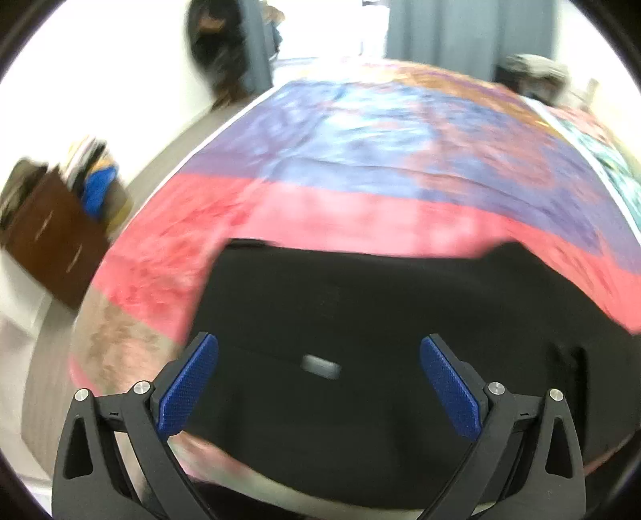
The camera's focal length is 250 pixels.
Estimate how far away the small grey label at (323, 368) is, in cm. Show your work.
True size: about 3.0 cm
Endpoints: (301, 361), (340, 374)
Size in pixels = sqrt((340 - 301)^2 + (374 - 361)^2) = 41 px
Distance from the camera = focal length * true size / size in pixels = 250 * 3.0 / 41 = 18.3 cm
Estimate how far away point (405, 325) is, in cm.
18.4
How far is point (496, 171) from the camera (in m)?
0.342
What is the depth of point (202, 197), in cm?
31.9
